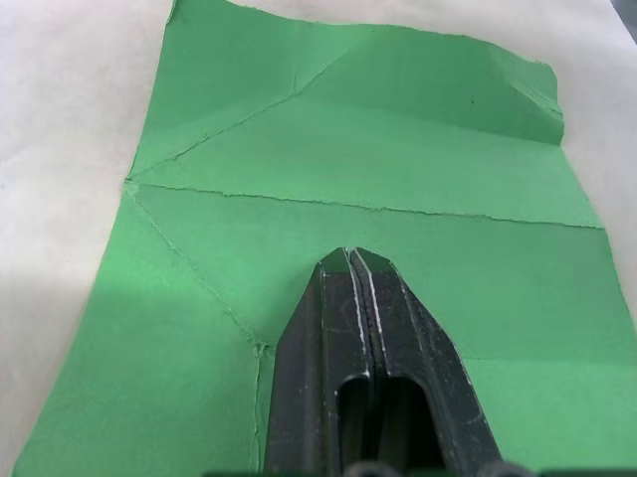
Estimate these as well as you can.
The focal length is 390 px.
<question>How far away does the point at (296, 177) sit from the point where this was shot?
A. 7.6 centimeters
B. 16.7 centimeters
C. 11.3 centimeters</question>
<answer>C</answer>
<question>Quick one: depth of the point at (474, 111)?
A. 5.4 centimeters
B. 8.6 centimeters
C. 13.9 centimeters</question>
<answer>C</answer>
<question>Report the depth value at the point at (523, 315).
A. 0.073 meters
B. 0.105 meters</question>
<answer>B</answer>
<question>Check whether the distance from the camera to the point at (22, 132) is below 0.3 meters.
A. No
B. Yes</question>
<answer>B</answer>
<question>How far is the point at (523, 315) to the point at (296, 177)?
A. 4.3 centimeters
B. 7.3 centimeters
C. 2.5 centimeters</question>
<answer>B</answer>
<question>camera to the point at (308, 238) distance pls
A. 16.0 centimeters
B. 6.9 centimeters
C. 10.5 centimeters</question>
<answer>C</answer>
